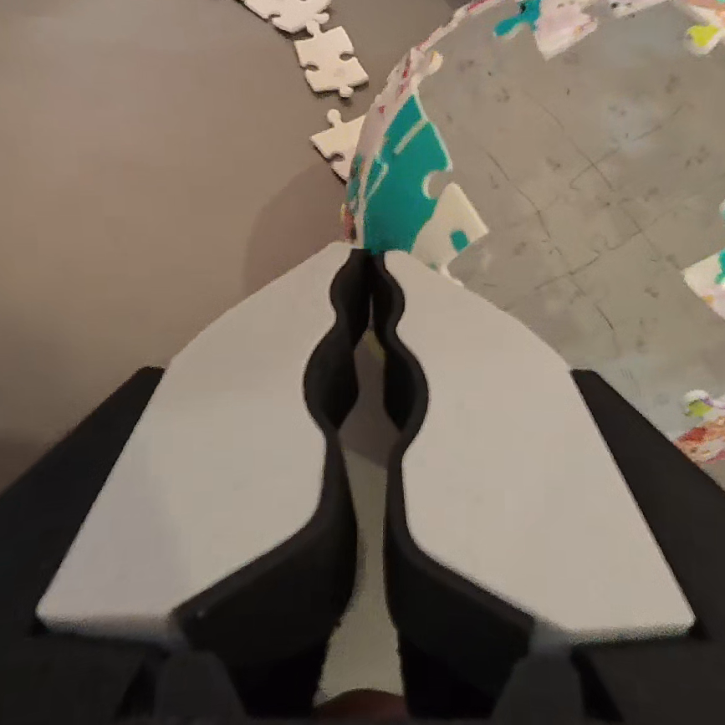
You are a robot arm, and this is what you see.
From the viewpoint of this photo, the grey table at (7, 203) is 0.24 m away.
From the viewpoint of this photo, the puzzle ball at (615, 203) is 0.12 m away.
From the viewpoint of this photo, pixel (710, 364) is 0.12 m away.
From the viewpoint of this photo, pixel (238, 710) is 0.06 m away.
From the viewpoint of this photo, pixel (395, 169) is 0.14 m away.
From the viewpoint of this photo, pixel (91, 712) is 0.06 m away.
